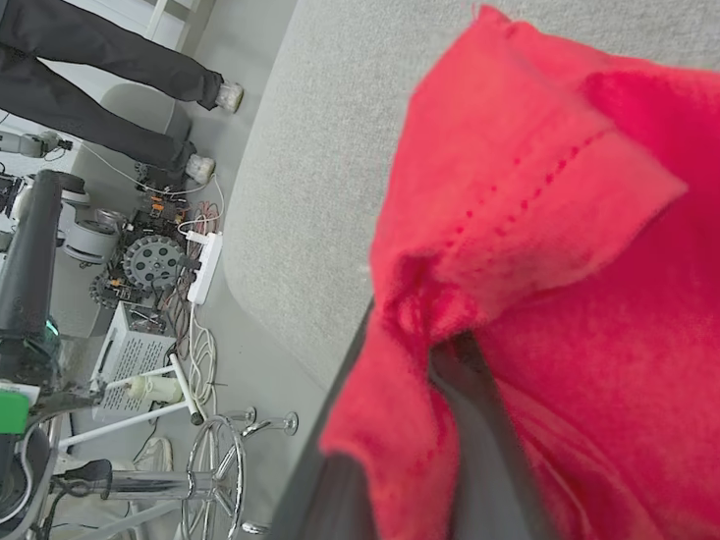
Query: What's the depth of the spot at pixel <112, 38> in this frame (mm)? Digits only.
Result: 2074
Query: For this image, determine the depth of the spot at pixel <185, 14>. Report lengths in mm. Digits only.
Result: 2893
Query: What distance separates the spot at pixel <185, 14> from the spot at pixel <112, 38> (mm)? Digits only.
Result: 987
